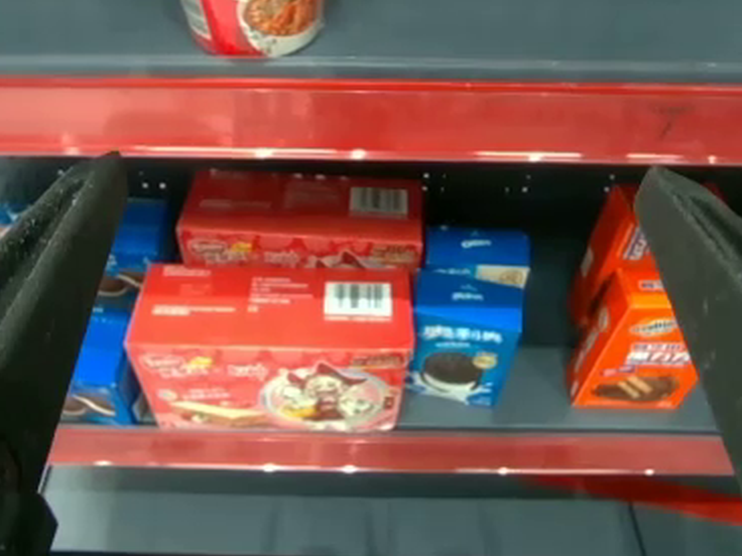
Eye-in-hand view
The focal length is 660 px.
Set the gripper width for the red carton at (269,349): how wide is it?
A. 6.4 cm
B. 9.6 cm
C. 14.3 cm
C. 14.3 cm
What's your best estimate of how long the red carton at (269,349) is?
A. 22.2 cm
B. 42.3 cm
A. 22.2 cm
